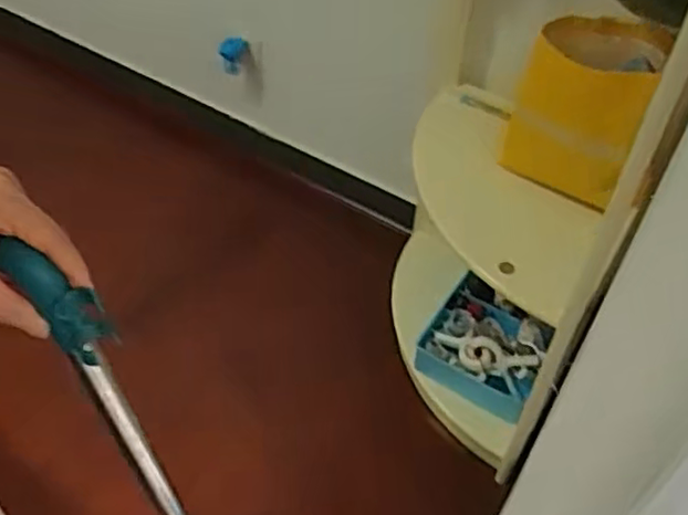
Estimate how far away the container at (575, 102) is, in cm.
108.2
